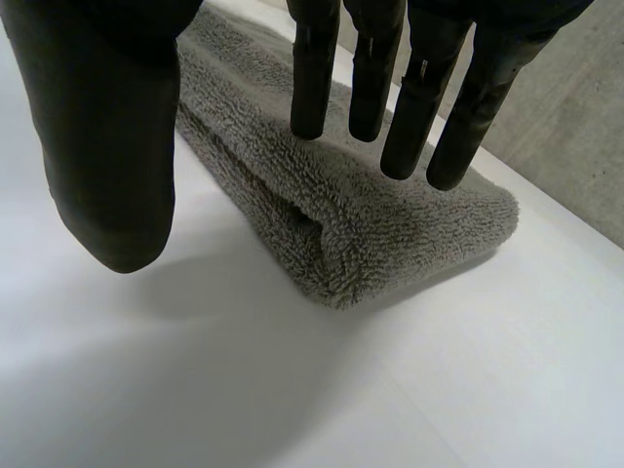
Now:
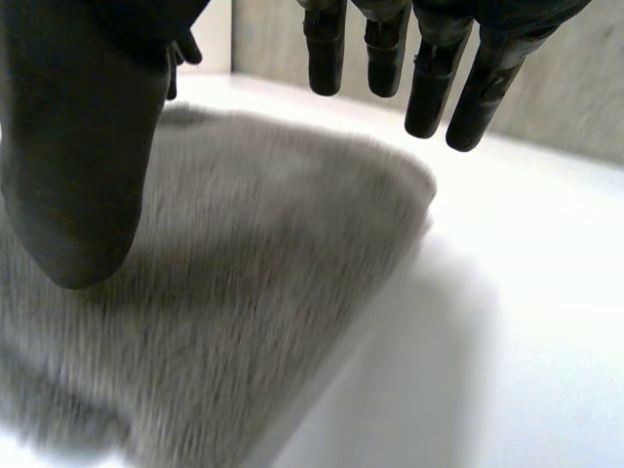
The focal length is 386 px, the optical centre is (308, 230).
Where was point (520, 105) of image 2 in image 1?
[543, 147]
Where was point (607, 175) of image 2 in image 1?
[591, 238]
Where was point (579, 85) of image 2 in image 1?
[603, 149]
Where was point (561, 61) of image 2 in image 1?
[596, 121]
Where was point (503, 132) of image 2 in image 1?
[519, 166]
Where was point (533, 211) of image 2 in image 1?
[516, 237]
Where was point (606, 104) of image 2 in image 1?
[618, 176]
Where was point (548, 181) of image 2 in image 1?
[539, 221]
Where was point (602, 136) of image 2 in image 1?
[601, 202]
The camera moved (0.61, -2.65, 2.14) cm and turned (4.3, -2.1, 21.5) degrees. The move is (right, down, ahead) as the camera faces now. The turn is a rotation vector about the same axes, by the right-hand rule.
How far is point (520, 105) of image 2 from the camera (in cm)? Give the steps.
Same point in image 1: (543, 147)
Lens distortion: small
Corrected for the turn = (543, 147) rotated by (-4.3, 2.1, -21.5) degrees = (515, 92)
Parallax in y = 92 - 105 = -13 px
Pixels from centre = 92 - 230 = -138 px
Depth = (focal length × move down - pixels from centre × move ahead) / parallax = (386 × (-2.65) - (-138) × 2.14) / (-13) = (-1022.9 - (-295.32)) / (-13) = -727.58 / (-13) = 56.0 cm
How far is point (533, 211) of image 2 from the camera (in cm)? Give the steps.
Same point in image 1: (516, 237)
Lens distortion: small
Corrected for the turn = (516, 237) rotated by (-4.3, 2.1, -21.5) degrees = (527, 185)
Parallax in y = 185 - 211 = -26 px
Pixels from centre = 185 - 230 = -45 px
Depth = (focal length × move down - pixels from centre × move ahead) / parallax = (386 × (-2.65) - (-45) × 2.14) / (-26) = (-1022.9 - (-96.3)) / (-26) = -926.6 / (-26) = 35.6 cm
